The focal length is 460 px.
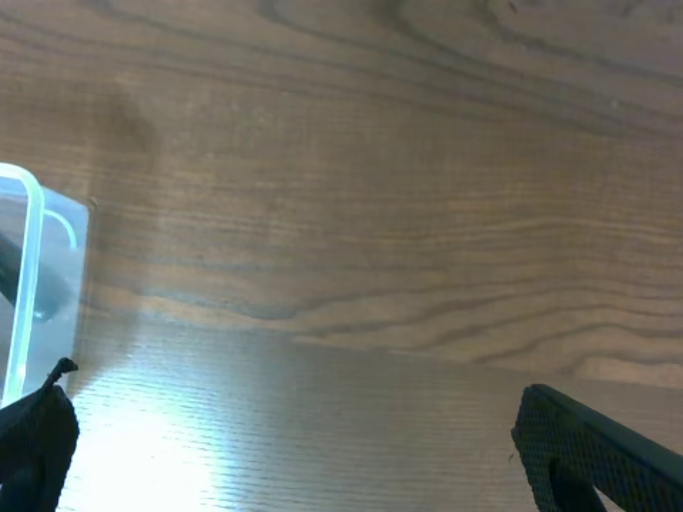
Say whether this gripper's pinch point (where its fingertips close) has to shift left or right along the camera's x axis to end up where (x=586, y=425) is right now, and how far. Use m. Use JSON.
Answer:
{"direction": "right", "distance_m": 0.050}

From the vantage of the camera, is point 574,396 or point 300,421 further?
point 574,396

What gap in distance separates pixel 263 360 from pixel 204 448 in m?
0.08

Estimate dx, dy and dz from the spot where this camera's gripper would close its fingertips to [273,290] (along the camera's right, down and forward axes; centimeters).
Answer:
(-4.2, -0.8, 26.0)

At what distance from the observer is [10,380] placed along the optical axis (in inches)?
9.49

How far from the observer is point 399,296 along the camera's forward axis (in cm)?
36.4

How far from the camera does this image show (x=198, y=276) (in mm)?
348

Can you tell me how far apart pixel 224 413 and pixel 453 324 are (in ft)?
0.62

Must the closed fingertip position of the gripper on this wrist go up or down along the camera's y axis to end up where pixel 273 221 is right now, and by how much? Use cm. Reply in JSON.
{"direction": "up", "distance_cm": 6.1}

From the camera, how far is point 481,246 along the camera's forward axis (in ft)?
1.22

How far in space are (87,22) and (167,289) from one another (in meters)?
0.22

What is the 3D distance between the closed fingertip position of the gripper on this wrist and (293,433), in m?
0.28

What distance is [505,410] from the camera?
1.217 feet

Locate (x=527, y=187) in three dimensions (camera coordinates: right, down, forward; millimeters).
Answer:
(144, -54, 377)

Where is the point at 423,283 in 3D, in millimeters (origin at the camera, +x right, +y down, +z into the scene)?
(62, 21, 366)

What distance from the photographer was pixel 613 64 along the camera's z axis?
38.6 cm

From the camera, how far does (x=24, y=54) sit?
33.7 centimetres

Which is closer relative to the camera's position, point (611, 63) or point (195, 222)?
point (195, 222)

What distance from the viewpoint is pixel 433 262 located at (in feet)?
1.21

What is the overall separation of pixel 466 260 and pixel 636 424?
183mm

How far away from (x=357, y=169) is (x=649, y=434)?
305 millimetres

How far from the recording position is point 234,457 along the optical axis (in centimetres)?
34.8

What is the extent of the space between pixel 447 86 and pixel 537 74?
2.82 inches

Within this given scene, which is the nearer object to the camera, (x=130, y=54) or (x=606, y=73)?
(x=130, y=54)

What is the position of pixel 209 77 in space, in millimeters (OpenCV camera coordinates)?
(-103, -140, 352)
